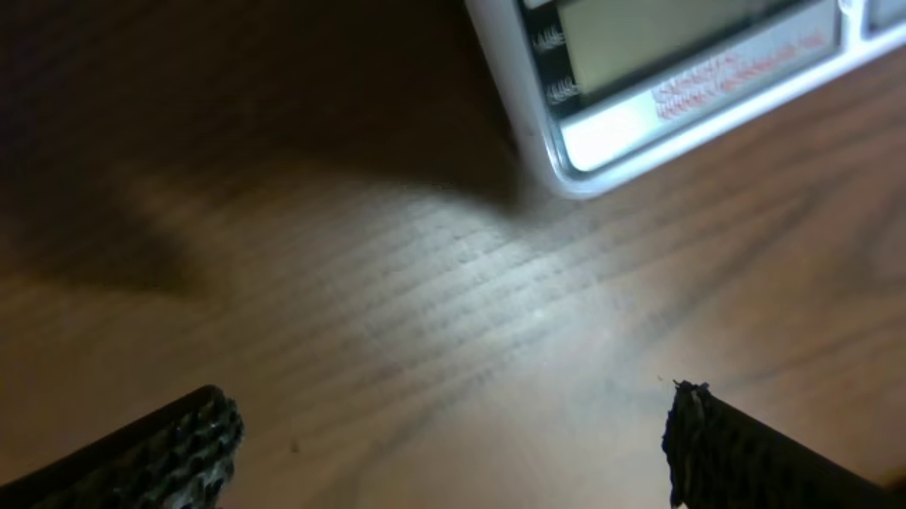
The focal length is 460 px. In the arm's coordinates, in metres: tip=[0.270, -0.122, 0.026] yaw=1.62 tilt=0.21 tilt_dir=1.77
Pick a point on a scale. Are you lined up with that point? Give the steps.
Scale: at (633, 77)
Where the gripper would land: (424, 319)
Offset right in the picture ≈ 0.041 m
Offset up in the picture ≈ 0.065 m
Picture right, in the arm's axes = (cos(yaw), sin(yaw)) = (cos(1.62), sin(1.62)) = (-0.049, 0.999)
Picture up, in the arm's axes = (-sin(yaw), cos(yaw)) = (-0.999, -0.049)
Move = offset right × picture right + offset up × picture up = 0.041 × (-0.049, 0.999) + 0.065 × (-0.999, -0.049) = (-0.067, 0.038) m
Target = tip + move = (0.270, -0.122) + (-0.067, 0.038) = (0.203, -0.084) m
Length of the move = √((-0.067)² + 0.038²) = 0.077 m
Lined up (within 0.02 m)? 0.077 ≥ 0.02, so no
